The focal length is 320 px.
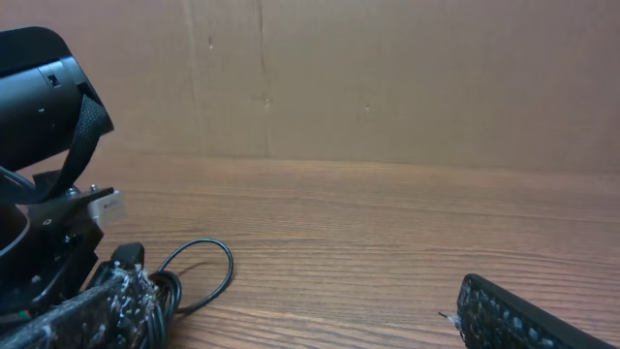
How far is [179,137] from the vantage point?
664mm

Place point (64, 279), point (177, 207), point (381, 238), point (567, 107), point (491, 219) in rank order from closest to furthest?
point (64, 279) → point (381, 238) → point (491, 219) → point (177, 207) → point (567, 107)

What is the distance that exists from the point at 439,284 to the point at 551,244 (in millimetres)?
178

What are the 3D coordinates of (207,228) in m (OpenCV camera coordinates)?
(-0.138, 0.076, 0.434)

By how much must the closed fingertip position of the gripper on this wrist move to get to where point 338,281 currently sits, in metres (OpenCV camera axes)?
(0.034, 0.084, 0.249)

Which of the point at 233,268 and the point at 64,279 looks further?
the point at 233,268

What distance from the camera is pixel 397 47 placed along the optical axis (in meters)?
0.538

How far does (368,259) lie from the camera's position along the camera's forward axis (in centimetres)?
37.5

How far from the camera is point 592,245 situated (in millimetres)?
391

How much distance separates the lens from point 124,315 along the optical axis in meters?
0.079

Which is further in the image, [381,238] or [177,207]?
[177,207]

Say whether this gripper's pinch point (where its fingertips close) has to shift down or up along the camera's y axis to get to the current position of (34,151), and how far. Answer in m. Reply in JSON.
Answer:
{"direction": "up", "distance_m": 0.046}

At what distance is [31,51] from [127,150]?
1.938 feet

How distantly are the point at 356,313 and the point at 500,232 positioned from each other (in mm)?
246

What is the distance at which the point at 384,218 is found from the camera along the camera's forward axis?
0.451 metres

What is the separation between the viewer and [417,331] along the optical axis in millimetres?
287

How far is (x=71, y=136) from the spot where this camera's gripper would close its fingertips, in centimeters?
17.0

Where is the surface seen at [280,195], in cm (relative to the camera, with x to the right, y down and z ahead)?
(-4.4, 3.7, 51.6)

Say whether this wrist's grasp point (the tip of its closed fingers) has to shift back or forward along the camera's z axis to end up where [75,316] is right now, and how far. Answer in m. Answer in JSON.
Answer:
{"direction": "back", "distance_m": 0.029}

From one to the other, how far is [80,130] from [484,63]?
0.579 m

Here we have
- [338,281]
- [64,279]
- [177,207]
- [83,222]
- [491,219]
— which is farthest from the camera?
[177,207]

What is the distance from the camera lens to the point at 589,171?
58.0 centimetres

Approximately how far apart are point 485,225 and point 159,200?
0.492 meters

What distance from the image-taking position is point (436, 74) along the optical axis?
547 mm

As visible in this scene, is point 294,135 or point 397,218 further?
point 294,135

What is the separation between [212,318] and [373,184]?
0.339 meters

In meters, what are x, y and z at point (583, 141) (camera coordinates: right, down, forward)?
(0.498, -0.057, 0.560)
